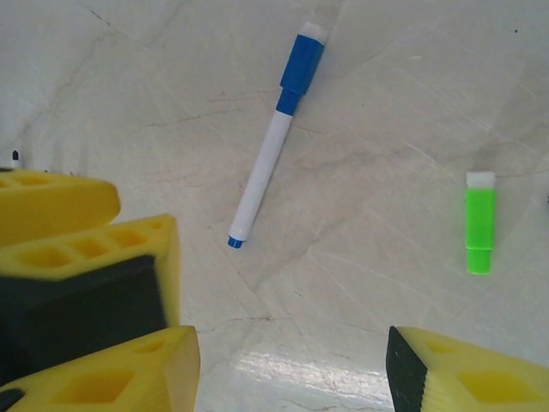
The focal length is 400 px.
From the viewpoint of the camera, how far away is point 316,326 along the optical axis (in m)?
0.200

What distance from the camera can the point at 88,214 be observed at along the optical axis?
153 mm

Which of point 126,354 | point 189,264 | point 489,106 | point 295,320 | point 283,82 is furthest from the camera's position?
point 189,264

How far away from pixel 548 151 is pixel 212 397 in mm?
212

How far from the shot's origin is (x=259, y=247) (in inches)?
8.17

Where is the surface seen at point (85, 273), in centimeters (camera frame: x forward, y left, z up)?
(9.3, 4.4, -1.6)

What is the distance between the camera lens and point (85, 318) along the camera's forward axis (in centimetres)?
8.9

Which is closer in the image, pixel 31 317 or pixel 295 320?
pixel 31 317

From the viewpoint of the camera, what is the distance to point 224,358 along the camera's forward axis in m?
0.225

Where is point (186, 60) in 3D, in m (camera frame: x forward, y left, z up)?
(0.212, 0.047, 0.078)

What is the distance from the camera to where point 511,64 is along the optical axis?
15.3cm

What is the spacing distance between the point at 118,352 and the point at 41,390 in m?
0.015

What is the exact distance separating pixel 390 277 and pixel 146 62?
0.571 ft

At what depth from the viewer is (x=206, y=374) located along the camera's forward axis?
23.0cm

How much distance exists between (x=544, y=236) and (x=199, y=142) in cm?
16.7

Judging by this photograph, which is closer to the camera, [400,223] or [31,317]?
[31,317]

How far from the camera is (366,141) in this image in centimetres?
18.0

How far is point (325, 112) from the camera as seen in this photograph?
18.5cm

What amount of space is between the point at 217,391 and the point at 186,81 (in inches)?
6.90

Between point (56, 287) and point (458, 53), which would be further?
point (458, 53)

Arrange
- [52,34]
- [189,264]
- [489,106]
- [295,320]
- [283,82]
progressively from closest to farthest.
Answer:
[489,106], [283,82], [295,320], [189,264], [52,34]

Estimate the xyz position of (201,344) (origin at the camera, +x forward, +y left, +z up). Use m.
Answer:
(0.230, 0.042, -0.079)

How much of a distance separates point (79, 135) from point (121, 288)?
18.6 centimetres
